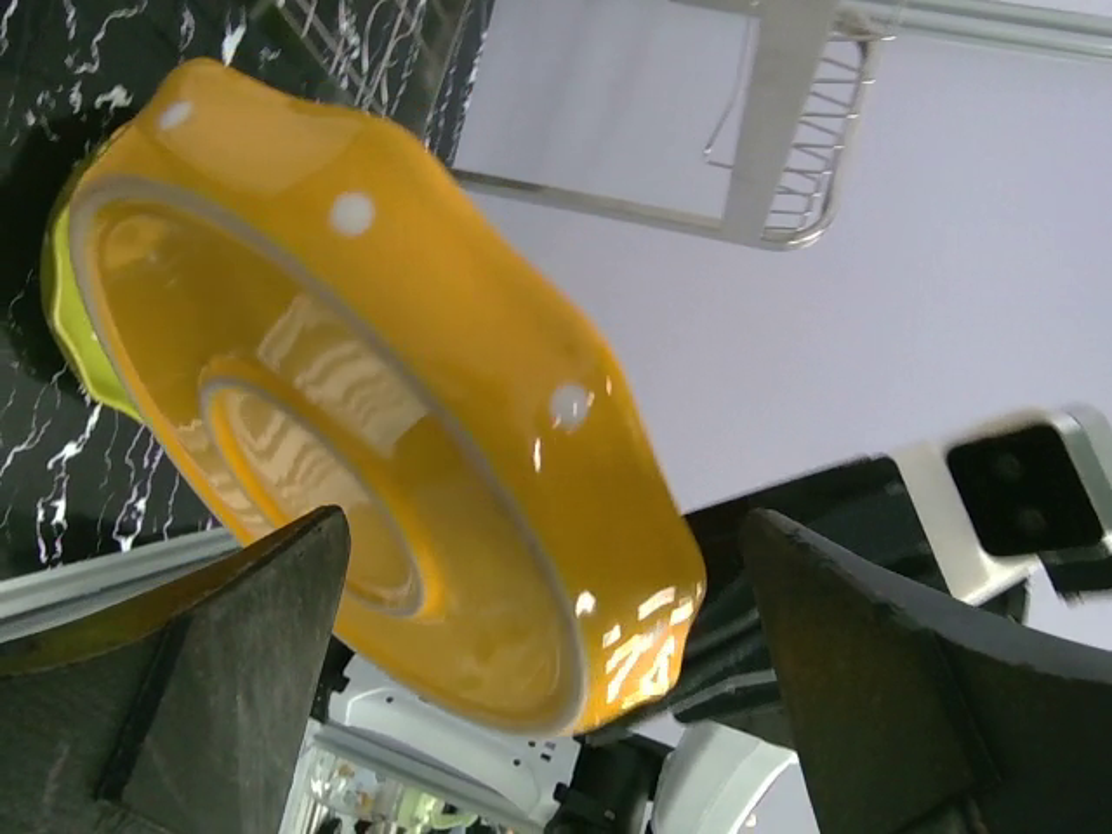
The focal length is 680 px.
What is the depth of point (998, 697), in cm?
6.6
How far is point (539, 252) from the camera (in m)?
0.829
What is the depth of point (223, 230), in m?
0.120
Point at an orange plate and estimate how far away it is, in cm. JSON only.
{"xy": [318, 325], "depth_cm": 12.4}
